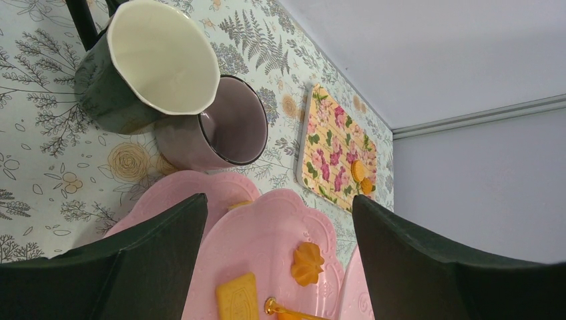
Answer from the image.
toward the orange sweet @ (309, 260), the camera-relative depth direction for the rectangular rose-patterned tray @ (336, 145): closer
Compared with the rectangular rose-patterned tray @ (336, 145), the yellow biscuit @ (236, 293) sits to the left in the photo.
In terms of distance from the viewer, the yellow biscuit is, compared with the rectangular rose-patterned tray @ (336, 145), closer.
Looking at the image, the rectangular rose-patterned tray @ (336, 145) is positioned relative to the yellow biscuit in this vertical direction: up.
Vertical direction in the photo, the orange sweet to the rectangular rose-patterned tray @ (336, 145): up.
